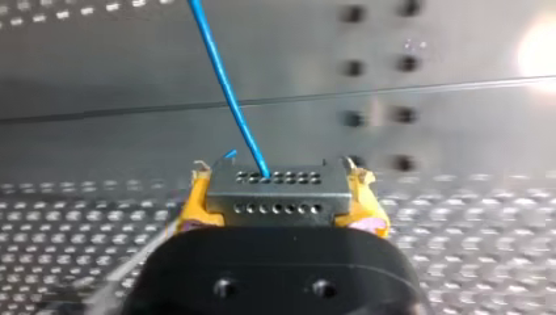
The spot at pixel (396,64) to the spot at pixel (114,92), how far in centimeters? A rough figure will do.
Answer:
About 21 centimetres.
Is the separation between the spot at pixel (505,236) and the camera under 19 centimetres? (Y/N)
Answer:
N
depth from camera for the spot at pixel (446,135)
Answer in centimeters. A rough figure will do.
Answer:
About 26 centimetres.
